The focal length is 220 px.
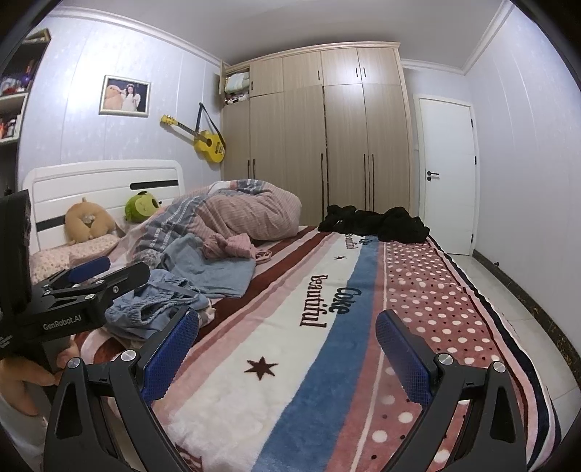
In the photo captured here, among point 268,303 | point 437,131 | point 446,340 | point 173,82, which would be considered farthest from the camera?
point 437,131

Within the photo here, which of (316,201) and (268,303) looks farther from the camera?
(316,201)

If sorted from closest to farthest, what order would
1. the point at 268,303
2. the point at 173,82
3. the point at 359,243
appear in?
the point at 268,303 → the point at 359,243 → the point at 173,82

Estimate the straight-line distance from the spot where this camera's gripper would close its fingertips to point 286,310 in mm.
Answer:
394

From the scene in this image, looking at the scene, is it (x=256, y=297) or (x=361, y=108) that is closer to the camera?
(x=256, y=297)

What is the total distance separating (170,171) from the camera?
1.749m

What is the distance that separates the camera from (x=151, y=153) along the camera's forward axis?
1.617 metres

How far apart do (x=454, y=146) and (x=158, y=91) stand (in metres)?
3.380

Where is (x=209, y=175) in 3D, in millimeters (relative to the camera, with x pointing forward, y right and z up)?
(2424, -890, 841)

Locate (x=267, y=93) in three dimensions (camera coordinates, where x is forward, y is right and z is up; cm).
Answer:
(211.1, -19.9, 175.7)

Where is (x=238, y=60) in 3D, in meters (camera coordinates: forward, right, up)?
(2.163, -0.627, 2.501)

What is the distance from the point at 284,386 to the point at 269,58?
9.803 feet

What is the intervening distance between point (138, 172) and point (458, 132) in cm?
349.3

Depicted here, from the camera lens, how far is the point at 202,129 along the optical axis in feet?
7.092

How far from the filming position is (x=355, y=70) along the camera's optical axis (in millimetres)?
1716

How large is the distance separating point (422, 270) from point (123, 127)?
217.3cm

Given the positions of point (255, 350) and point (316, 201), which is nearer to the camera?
point (255, 350)

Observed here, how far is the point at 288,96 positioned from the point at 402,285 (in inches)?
91.45

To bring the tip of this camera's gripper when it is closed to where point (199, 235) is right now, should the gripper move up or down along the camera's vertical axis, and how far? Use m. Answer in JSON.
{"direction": "up", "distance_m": 0.078}

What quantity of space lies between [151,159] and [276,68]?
5.671 feet

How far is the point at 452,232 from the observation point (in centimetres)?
229.5

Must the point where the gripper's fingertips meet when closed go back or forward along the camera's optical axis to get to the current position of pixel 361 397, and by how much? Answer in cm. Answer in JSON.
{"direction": "forward", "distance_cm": 11.6}

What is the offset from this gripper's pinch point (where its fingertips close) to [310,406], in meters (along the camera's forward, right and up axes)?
(0.112, 0.032, -0.177)

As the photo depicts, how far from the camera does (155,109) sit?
5.039 feet

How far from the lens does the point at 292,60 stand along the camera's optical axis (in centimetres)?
189.5

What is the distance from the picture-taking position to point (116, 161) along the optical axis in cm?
122.5

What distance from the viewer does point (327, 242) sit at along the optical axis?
1095 millimetres
